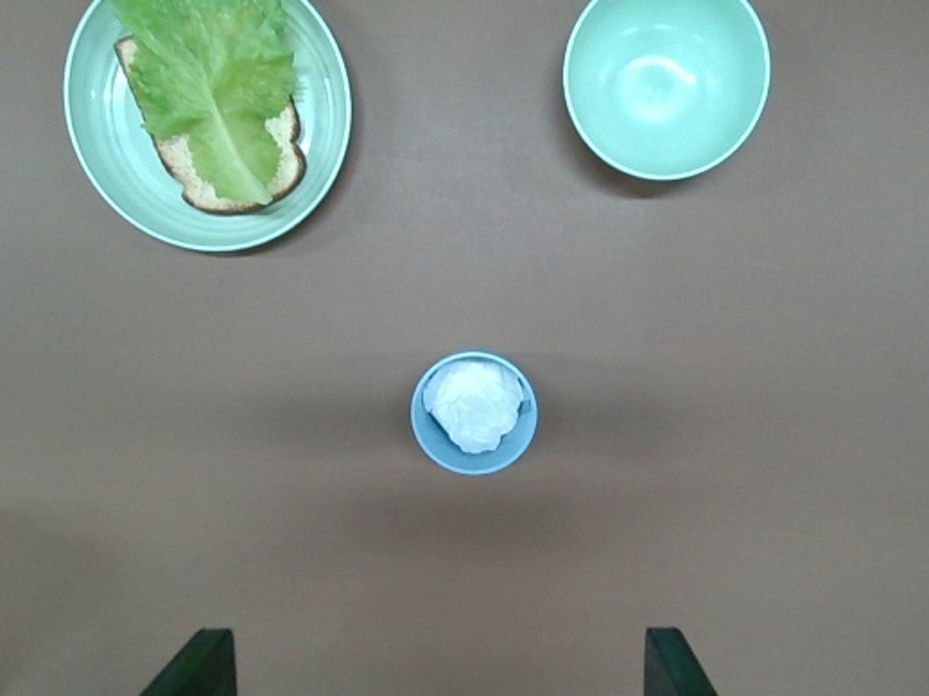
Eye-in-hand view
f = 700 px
[INFO] the sky-blue cup seen at (431,435) left or right of hand: Left
[INFO] remaining TCP advance to the white tissue: 33.0 cm
[INFO] the sky-blue cup seen at (431,435) distance along gripper axis: 33.3 cm
[INFO] finger alignment to the white tissue: Right 0.1 cm, up 2.1 cm
